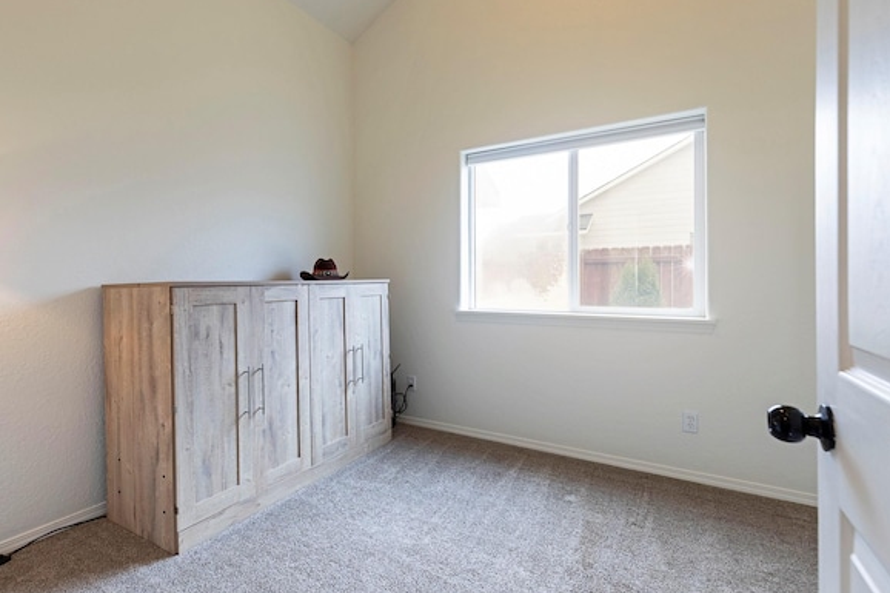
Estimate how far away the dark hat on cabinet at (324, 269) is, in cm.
287.8
